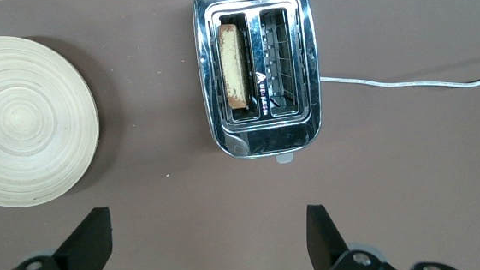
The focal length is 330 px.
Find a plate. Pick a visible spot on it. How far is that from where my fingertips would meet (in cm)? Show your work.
Where the fingertips would meet: at (209, 212), depth ≈ 16.4 cm
Plate: at (26, 113), depth ≈ 57.6 cm
Ahead = object depth - fingertip depth = 57.6 - 16.4 = 41.2 cm
Right of the fingertips ≈ -34.8 cm
Down from the fingertips ≈ -2.1 cm
Distance = sqrt(ahead^2 + right^2 + down^2) = sqrt(41.2^2 + (-34.8)^2 + (-2.1)^2) = 54.0 cm
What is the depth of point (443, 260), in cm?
67.0
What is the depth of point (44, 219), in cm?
63.9
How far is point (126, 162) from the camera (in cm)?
62.6
